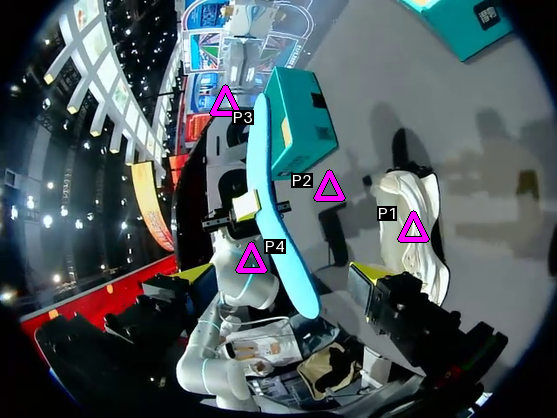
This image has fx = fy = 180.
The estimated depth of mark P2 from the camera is 21.9 inches.
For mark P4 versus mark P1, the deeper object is mark P4.
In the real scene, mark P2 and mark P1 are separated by 14.5 inches, point to point.
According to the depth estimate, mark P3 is 240.9 inches from the camera.
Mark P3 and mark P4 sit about 284.9 inches from each other.
